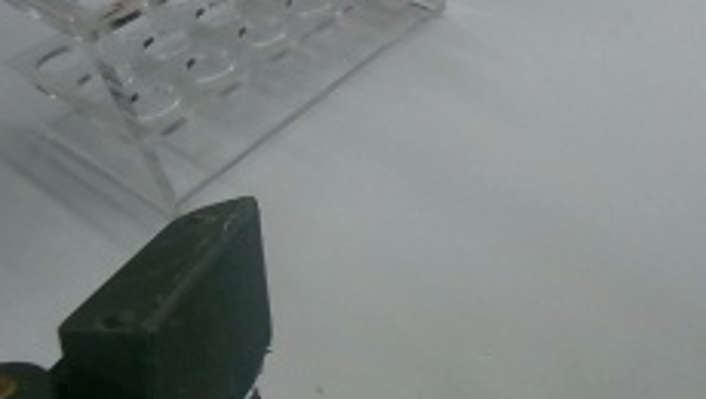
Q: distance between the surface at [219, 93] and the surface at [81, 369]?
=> Around 17.0 cm, point to point.
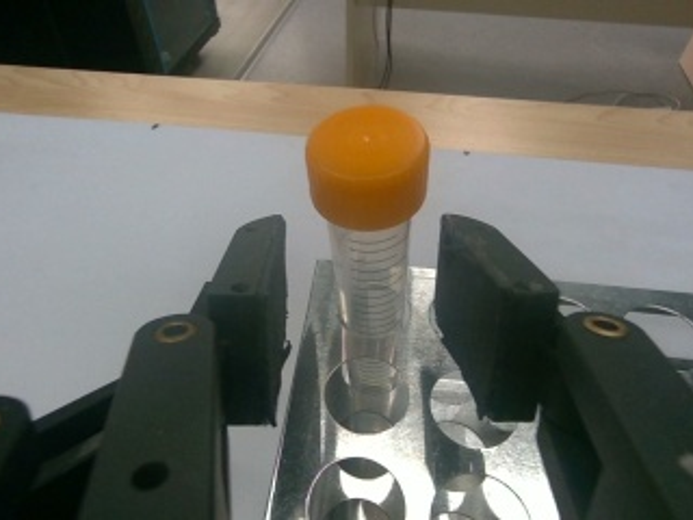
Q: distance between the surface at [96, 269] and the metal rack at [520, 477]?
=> Around 20.7 cm, point to point.
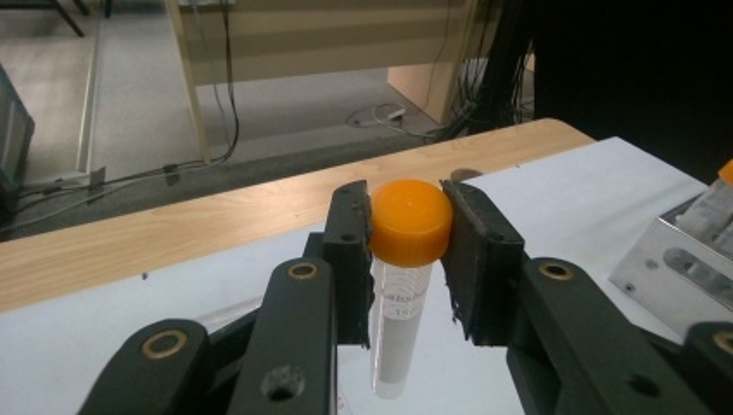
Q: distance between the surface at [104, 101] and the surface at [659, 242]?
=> Around 225.5 cm, point to point.
